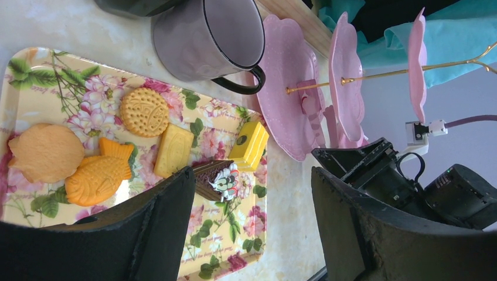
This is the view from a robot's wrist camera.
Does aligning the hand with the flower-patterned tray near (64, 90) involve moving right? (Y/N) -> N
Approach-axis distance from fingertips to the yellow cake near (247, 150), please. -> 12.3 cm
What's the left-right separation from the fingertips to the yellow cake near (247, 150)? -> left: 0.7 cm
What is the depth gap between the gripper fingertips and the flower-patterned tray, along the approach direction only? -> 7.8 cm
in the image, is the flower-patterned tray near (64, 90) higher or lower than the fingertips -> higher
